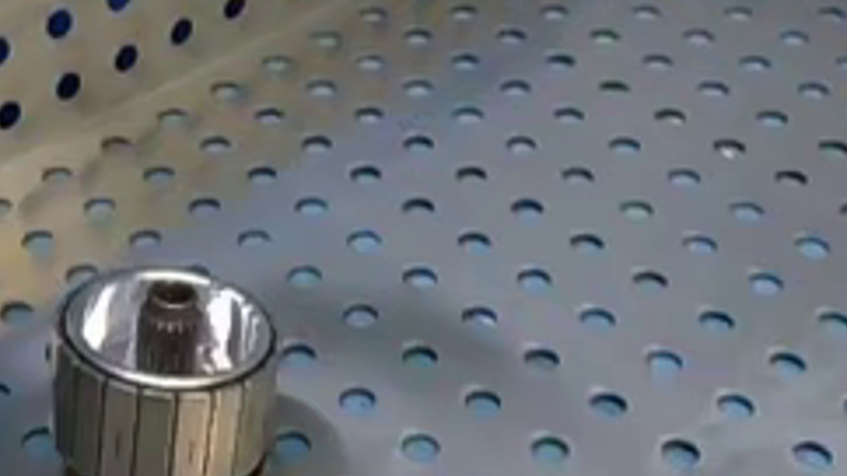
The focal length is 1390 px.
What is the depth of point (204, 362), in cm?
21.0
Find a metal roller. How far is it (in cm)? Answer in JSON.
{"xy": [166, 358], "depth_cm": 20.8}
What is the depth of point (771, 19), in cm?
32.2
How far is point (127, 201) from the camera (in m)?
0.284
